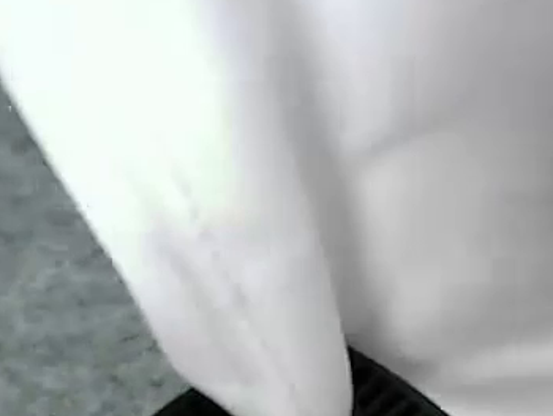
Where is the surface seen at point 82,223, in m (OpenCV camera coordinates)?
(-0.027, 0.002, 0.103)

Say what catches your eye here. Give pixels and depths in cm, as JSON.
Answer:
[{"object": "white shirt", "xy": [466, 165], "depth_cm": 9.9}]

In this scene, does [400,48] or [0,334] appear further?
[0,334]

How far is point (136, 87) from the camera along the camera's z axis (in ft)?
0.298

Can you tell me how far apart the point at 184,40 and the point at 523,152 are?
0.157ft

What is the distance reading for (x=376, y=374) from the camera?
0.110 meters

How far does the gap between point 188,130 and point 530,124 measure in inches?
1.79

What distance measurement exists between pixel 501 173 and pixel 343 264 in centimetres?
2.6

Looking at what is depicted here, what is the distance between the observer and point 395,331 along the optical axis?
113mm

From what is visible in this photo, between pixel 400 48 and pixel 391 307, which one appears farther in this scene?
pixel 391 307

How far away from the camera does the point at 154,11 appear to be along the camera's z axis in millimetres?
86

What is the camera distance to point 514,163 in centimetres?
9.9

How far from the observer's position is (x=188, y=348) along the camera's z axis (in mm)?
111

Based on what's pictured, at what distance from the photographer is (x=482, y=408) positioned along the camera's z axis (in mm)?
118

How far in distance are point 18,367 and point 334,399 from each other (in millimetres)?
51

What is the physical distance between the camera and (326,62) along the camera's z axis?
9.0 centimetres

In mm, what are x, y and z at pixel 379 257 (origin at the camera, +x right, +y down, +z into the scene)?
(15, 7, 106)
